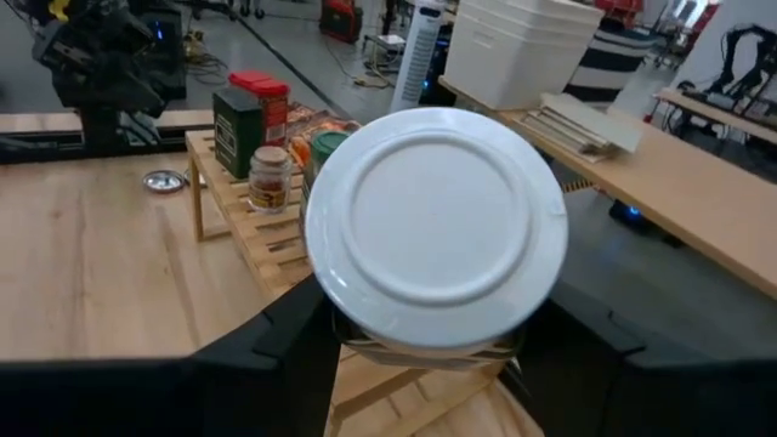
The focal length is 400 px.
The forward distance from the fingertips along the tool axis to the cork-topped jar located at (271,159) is 27.4 centimetres.
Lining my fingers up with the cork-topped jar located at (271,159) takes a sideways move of 11.8 centimetres left.
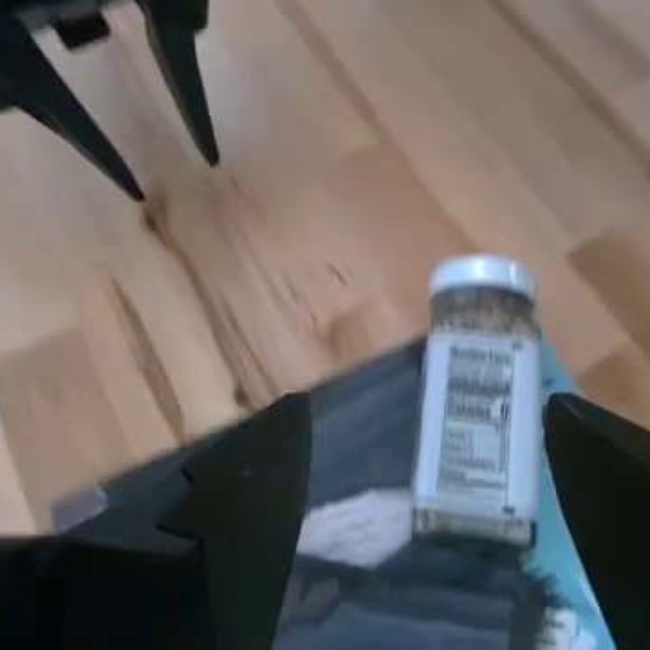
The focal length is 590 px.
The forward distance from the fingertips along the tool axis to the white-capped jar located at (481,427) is 8.0 centimetres.
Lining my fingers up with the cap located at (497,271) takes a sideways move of 3.6 centimetres right.
